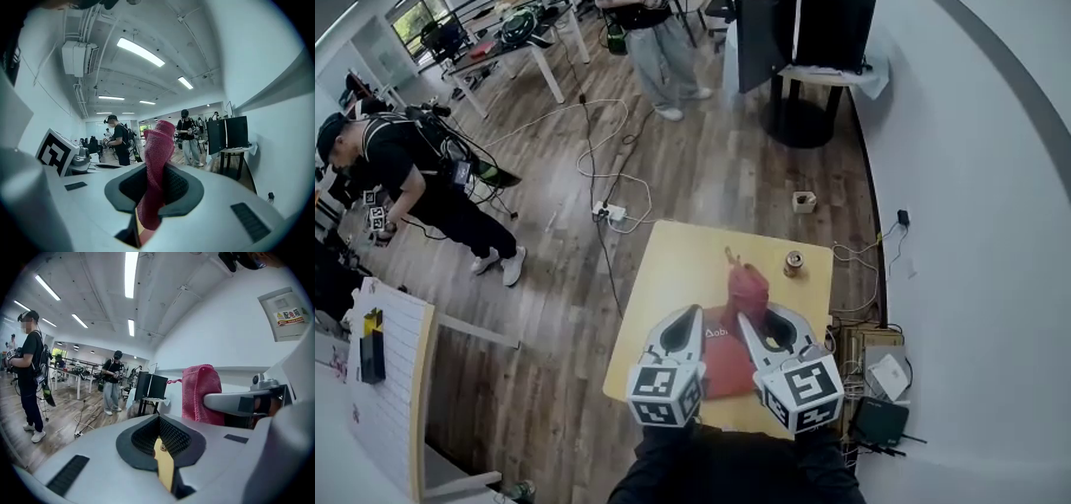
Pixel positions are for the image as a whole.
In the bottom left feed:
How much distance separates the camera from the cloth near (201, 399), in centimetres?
11 cm
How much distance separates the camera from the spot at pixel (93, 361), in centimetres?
417 cm
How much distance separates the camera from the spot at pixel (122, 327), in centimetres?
334 cm
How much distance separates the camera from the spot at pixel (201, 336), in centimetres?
106 cm
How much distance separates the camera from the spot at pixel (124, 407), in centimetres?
215 cm
